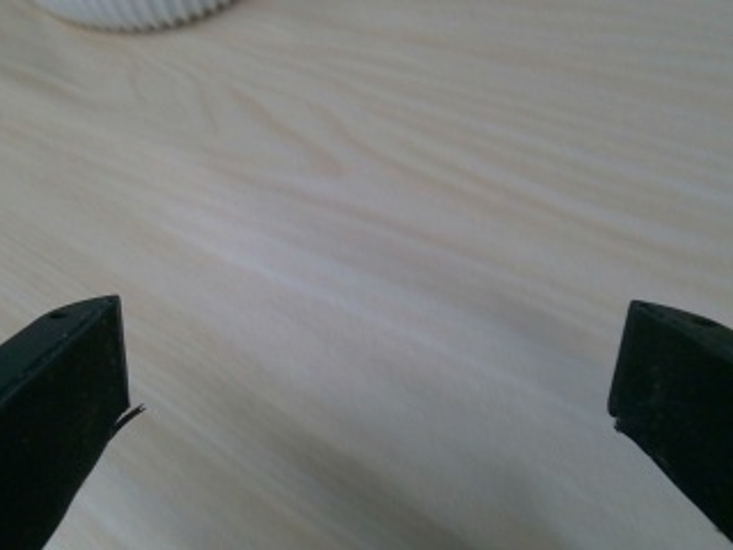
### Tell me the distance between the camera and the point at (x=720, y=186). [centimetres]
I'd say 17.4 cm.

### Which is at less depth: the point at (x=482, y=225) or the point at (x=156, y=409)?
The closer one is the point at (x=156, y=409).

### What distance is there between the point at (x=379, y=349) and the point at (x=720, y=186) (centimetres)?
12.6 cm

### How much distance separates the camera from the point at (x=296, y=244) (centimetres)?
16.6 cm from the camera.

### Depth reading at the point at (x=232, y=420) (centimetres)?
13.5 cm.

